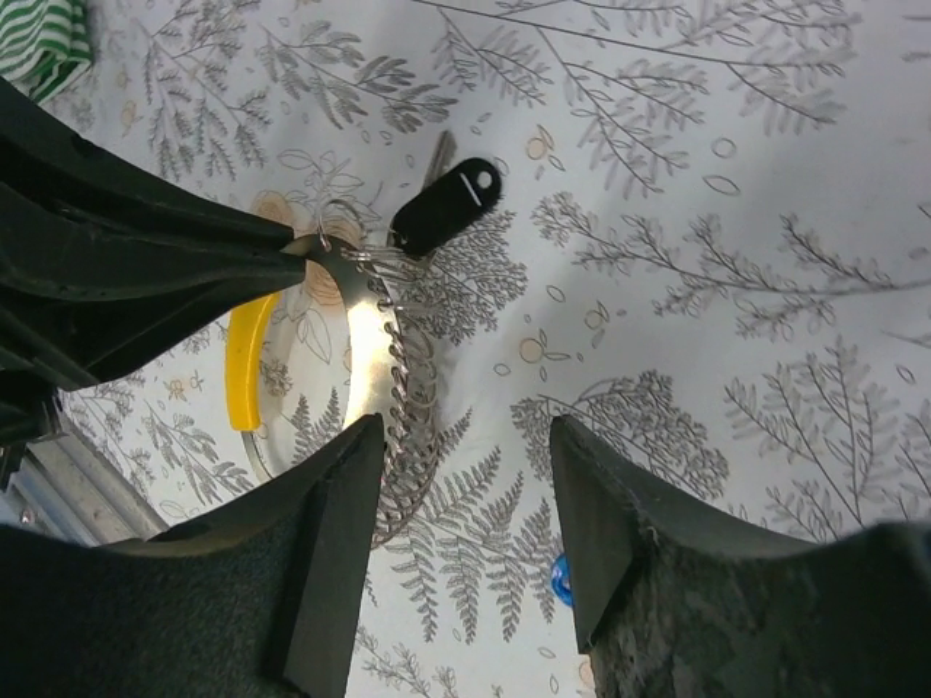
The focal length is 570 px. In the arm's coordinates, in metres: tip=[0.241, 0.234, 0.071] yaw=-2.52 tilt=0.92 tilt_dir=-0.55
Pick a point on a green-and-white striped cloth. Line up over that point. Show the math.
Green-and-white striped cloth: at (44, 32)
Where the gripper would land: (551, 398)
Gap right in the picture ≈ -0.263 m
Gap up in the picture ≈ 0.177 m
Picture right, in the arm's axes = (cos(yaw), sin(yaw)) = (cos(-2.52), sin(-2.52)) = (-0.813, -0.582)
Picture up, in the arm's axes = (-sin(yaw), cos(yaw)) = (0.582, -0.813)
Move = gap right × picture right + gap up × picture up = -0.263 × (-0.813, -0.582) + 0.177 × (0.582, -0.813) = (0.317, 0.009) m
New position = tip + move = (0.241, 0.234) + (0.317, 0.009) = (0.558, 0.243) m
Distance to move = √(0.317² + 0.009²) = 0.317 m
Lined up already (within 0.02 m)? 0.317 ≥ 0.02, so no
